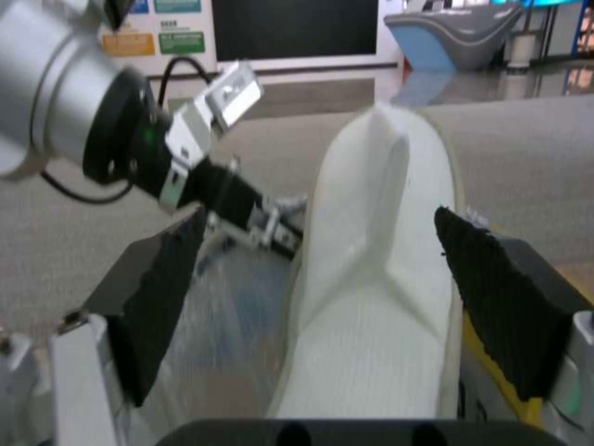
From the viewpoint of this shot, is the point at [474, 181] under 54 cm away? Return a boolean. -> false
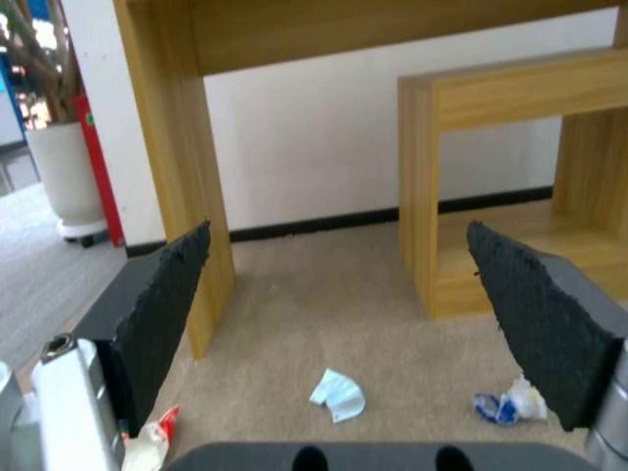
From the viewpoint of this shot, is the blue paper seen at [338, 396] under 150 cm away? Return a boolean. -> true
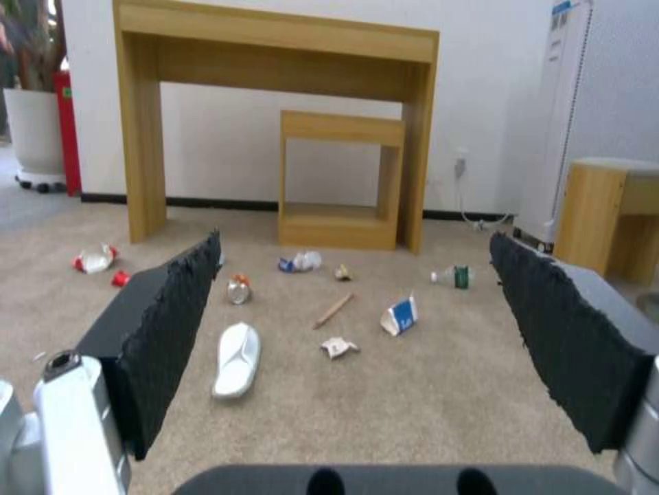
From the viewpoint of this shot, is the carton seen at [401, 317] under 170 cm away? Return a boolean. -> true
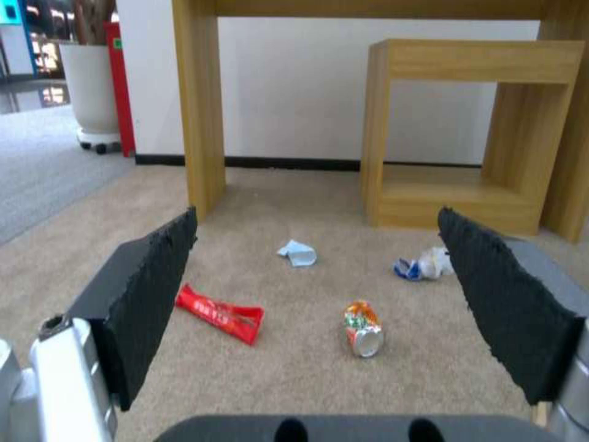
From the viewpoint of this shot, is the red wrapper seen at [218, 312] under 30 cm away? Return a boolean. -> false
